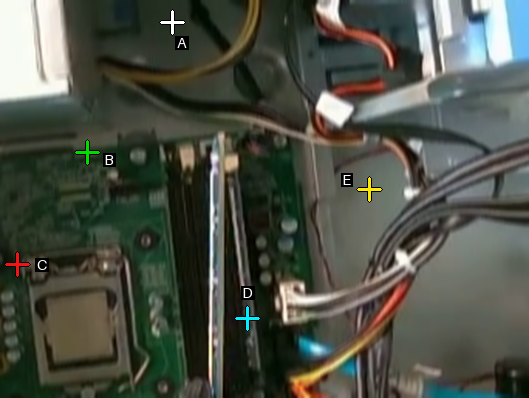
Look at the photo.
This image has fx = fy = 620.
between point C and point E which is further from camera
point E
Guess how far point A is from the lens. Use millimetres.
318
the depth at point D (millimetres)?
301
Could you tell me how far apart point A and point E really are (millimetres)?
139
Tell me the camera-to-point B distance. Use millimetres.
303
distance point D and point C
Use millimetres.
118
